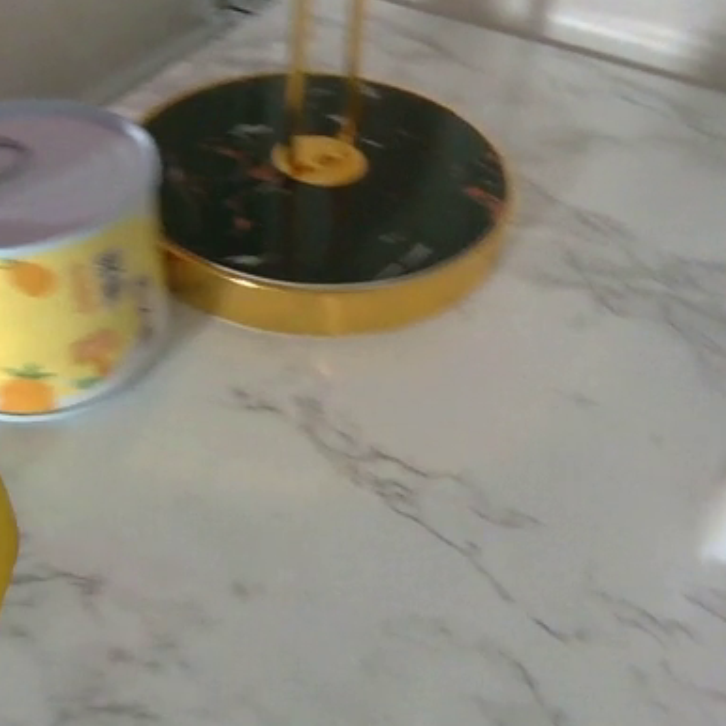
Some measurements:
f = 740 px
Do I correct left or right to get aligned with the marble? Answer in a sentence.
Answer: Relative to the gripper, the marble is on the right.
How far past the fingertips, in the pointing direction, is the marble? Answer in inches. Answer in a sentence.
Answer: The along-axis distance from the fingertips to the marble works out to 2.9 in.
Compute the up-down displacement of the marble from the gripper's pointing axis in the tool frame. Answer in inches. Answer in a sentence.
Answer: In the tool frame, the up-or-down offset from the tool line to the marble is 3.3 in down.
